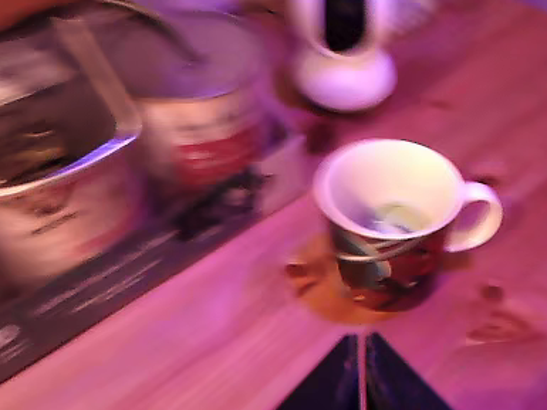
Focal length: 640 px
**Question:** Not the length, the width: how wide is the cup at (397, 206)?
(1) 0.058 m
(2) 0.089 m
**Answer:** (2) 0.089 m

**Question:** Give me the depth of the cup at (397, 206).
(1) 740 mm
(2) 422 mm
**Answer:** (2) 422 mm

